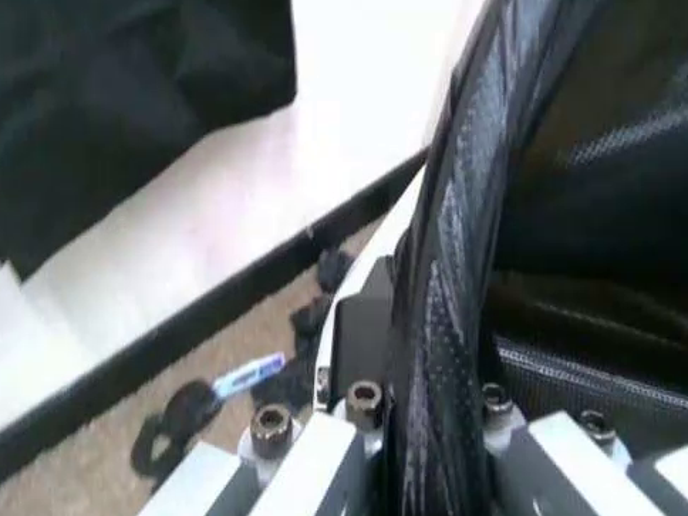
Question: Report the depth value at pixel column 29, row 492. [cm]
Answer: 51.1 centimeters

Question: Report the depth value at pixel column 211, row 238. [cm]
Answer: 58.0 centimeters

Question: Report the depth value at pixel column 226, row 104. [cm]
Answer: 47.9 centimeters

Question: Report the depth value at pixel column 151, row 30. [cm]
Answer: 40.0 centimeters

